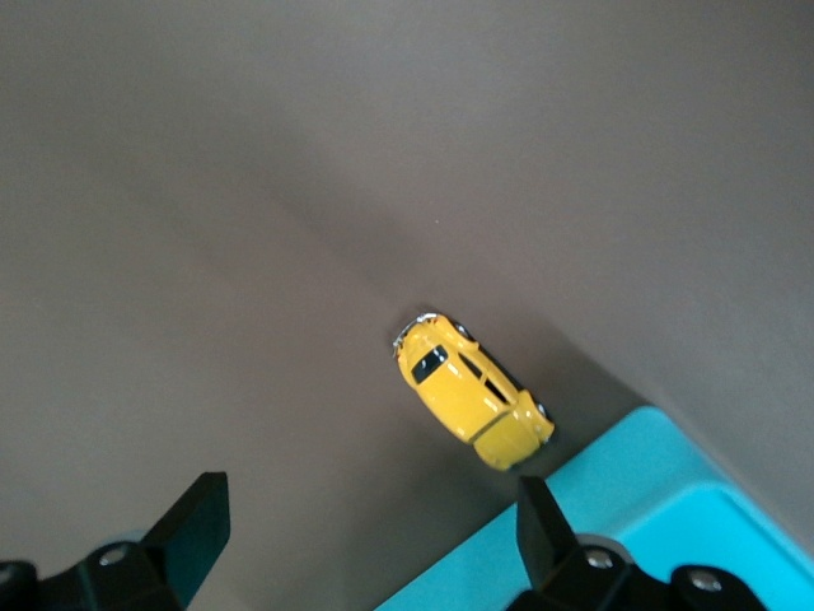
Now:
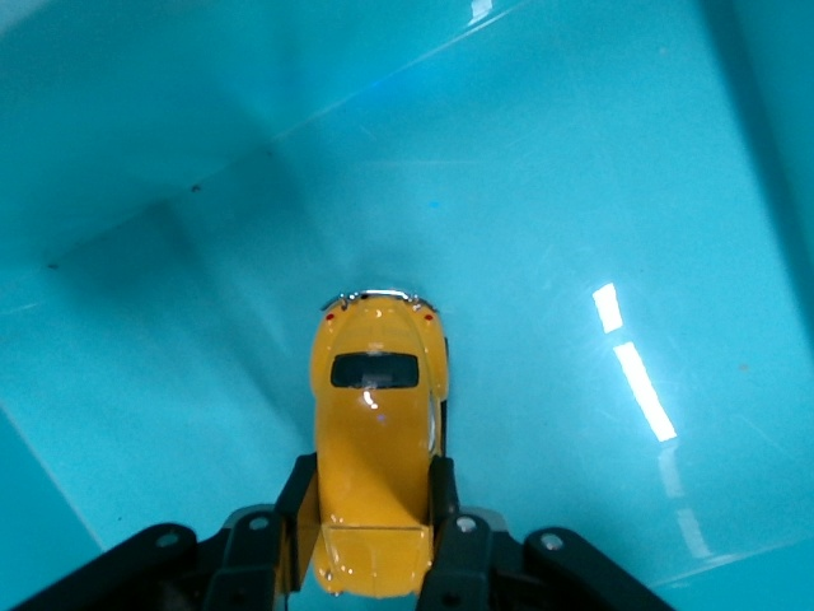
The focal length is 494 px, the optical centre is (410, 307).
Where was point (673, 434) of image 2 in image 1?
out of view
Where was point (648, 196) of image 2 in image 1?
[680, 523]
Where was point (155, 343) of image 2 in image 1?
out of view
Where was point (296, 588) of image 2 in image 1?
on the gripper
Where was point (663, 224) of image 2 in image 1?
[694, 534]
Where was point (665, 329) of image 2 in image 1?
hidden
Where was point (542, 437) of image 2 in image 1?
out of view
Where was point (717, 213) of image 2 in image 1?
[723, 523]
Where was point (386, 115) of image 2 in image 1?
hidden
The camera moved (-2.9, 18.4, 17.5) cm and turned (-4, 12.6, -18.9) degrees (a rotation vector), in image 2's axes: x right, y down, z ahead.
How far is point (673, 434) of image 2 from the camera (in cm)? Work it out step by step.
Match in image 1: out of view, so can't triangulate
Depth by eye ≈ 18.1 cm
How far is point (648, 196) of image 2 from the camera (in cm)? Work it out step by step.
Match in image 1: (680, 523)
Lens distortion: small
Corrected for the turn = (680, 523) rotated by (4, -12.6, 18.9) degrees = (480, 521)
Parallax in y = 521 − 196 = 325 px
Pixels from centre = 521 − 307 = 214 px
Depth = (focal length × move down − pixels from centre × move ahead) / parallax = (494 × 18.4 − 214 × 17.5) / 325 = (9089.6 − 3745) / 325 = 5344.6 / 325 = 16.4 cm
